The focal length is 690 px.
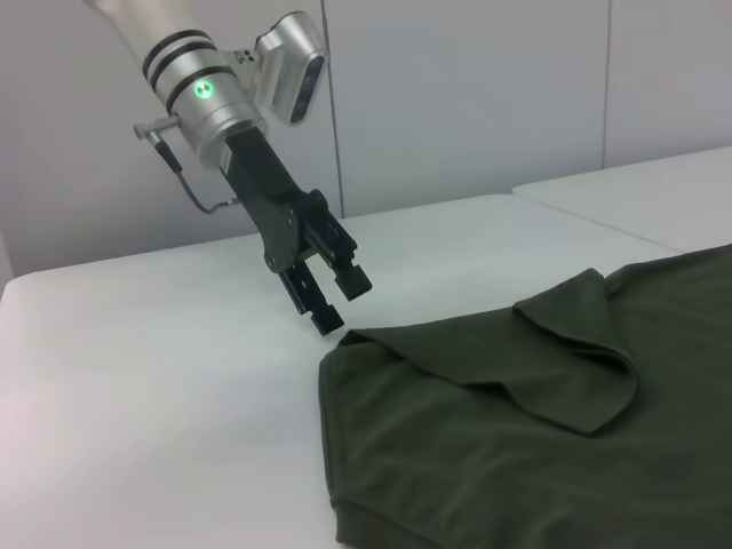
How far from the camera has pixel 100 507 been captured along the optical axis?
0.359 m

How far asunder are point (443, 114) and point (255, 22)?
26.5 centimetres

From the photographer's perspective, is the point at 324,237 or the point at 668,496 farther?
the point at 324,237

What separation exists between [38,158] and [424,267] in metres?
0.447

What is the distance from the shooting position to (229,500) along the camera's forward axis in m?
0.355

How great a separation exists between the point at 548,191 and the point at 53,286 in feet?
1.963

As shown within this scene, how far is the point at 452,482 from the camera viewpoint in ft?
1.147

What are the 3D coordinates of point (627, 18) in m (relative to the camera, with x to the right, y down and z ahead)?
(0.347, -0.352, 0.957)

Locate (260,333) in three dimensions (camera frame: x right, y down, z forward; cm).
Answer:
(-9.0, 4.6, 55.1)

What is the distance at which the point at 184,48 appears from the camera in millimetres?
497

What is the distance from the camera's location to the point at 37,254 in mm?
799

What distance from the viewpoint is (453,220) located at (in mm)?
818

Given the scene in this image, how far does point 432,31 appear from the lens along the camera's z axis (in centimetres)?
87.3

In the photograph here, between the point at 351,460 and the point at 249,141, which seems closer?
the point at 351,460

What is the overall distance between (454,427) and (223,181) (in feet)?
1.773

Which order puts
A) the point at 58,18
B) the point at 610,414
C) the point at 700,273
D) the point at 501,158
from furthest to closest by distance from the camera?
the point at 501,158, the point at 58,18, the point at 700,273, the point at 610,414

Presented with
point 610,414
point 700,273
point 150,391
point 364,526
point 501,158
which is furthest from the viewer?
point 501,158

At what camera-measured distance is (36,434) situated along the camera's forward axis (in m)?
0.433

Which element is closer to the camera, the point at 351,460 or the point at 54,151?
the point at 351,460

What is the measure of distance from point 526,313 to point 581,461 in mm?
175

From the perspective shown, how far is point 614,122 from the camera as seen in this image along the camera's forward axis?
1009 mm

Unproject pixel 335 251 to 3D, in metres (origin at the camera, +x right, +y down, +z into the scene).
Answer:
(-0.025, -0.017, 0.459)

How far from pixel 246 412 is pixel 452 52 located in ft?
2.015
